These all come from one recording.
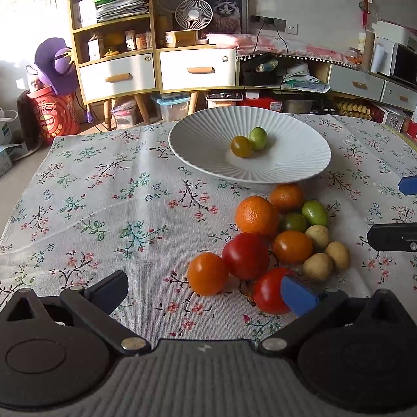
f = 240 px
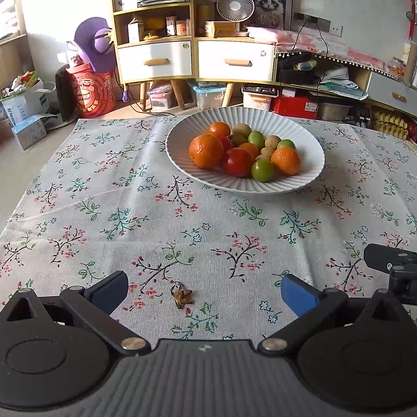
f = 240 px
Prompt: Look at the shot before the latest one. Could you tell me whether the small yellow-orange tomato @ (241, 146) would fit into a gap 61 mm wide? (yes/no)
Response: yes

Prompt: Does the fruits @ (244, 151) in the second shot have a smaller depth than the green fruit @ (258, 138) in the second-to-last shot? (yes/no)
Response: yes

